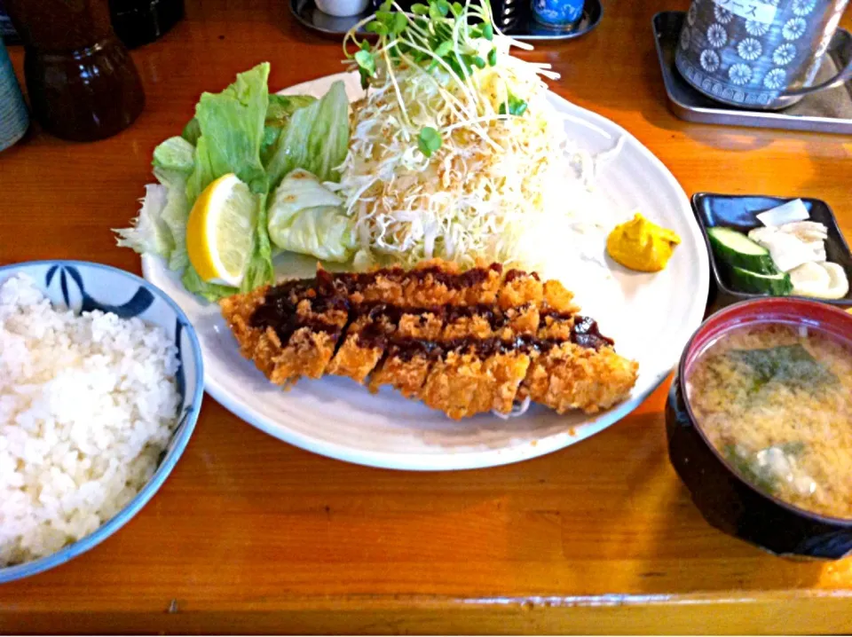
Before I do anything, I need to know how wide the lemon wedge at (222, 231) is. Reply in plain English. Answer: Best guess: 0.035 m.
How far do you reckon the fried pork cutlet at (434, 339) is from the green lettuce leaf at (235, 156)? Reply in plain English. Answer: Close to 0.172 m.
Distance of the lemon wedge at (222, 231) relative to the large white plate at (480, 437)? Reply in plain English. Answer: 0.177 m
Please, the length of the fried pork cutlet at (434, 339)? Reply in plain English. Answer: 0.196 m.
